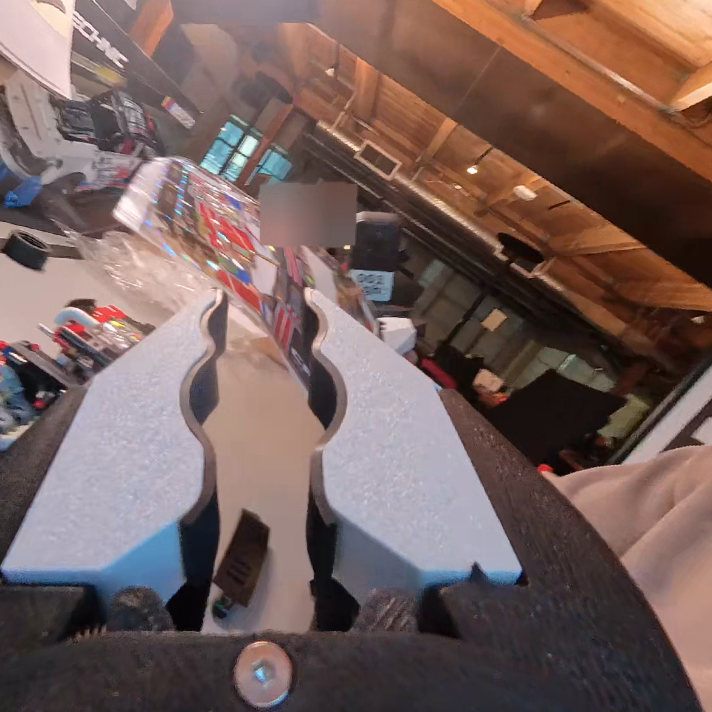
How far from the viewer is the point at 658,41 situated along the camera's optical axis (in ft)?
12.338

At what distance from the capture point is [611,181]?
13.924ft

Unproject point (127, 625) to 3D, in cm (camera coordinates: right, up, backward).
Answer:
(-2.7, -3.2, -5.4)

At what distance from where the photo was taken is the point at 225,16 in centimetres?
62.2

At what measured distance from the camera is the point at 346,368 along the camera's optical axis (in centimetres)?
10.2

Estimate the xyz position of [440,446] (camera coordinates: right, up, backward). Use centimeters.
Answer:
(1.3, -1.5, -8.7)

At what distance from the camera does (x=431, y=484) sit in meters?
0.080

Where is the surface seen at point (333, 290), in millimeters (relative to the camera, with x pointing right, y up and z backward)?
(-15, 34, -253)

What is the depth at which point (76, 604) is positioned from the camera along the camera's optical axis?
5.5cm

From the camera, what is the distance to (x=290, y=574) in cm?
32.6

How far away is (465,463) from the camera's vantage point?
0.085 meters

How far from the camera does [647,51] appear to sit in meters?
3.847
